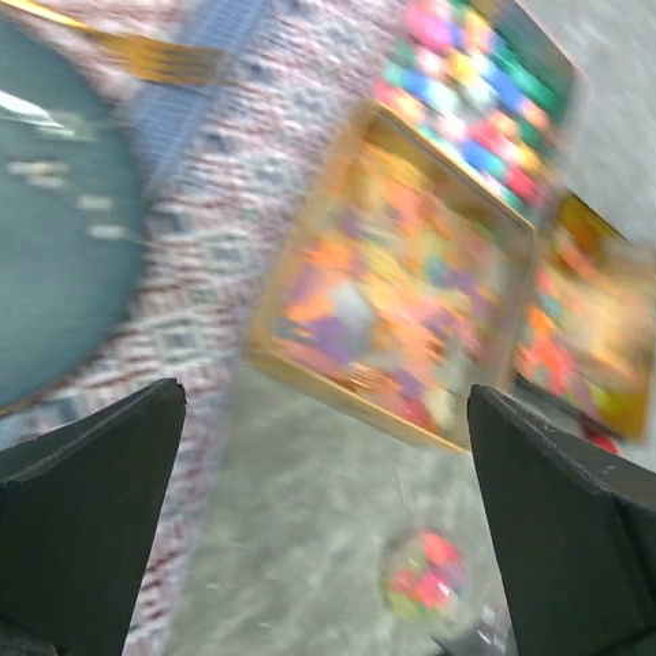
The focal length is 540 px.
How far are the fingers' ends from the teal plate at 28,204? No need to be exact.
~9 in
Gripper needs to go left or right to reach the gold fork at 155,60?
left
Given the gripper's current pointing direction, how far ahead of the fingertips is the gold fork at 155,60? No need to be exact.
~10 in
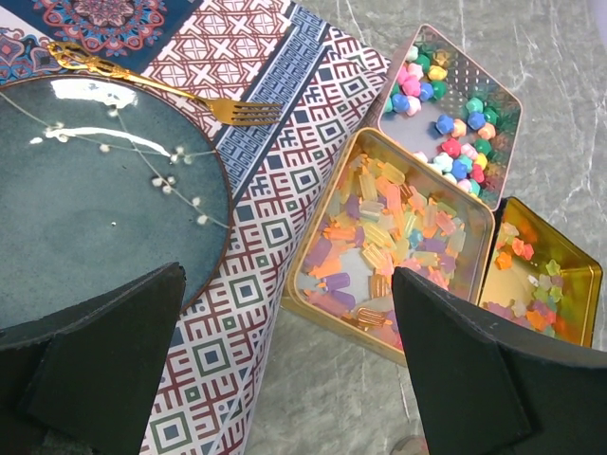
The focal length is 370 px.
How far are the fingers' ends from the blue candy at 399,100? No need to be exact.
~13 in
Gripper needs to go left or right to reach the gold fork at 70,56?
left
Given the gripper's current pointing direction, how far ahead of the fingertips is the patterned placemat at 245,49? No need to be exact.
~12 in
